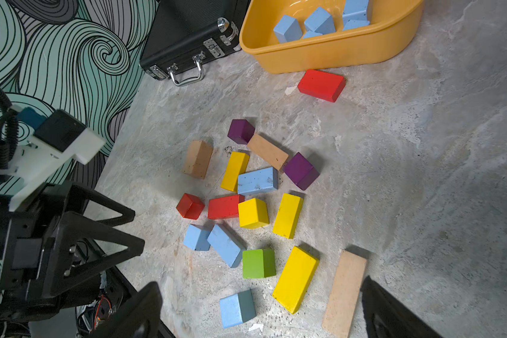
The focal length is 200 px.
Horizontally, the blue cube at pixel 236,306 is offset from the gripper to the left.
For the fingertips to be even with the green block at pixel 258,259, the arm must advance 4.5 in.
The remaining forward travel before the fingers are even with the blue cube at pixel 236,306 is 3.5 in.
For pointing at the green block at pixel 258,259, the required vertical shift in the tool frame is down.
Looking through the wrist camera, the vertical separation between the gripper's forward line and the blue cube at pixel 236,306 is 5.8 in down.
